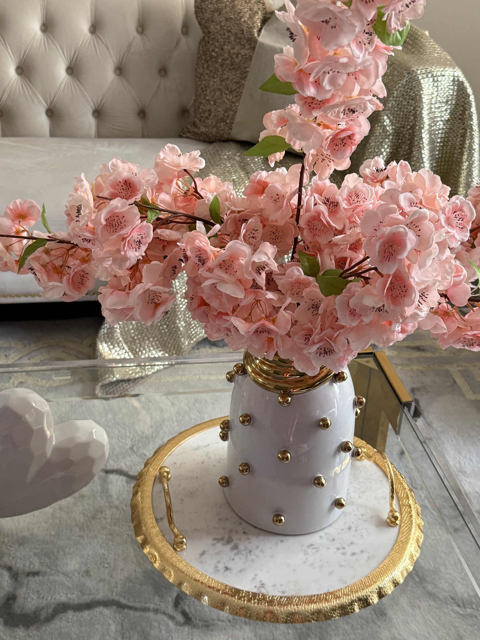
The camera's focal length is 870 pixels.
**Question:** depth of the gold tray handle seen at x=169, y=510
**Answer:** About 110.9 cm.

**Question:** 80 cm wide hole, the white marble tray pass or not
True or false?
**Answer:** True.

**Question:** How wide do my fingers need to spread to hold the pink cherry blossom flower seen at x=231, y=269?
**Answer:** About 5.1 cm.

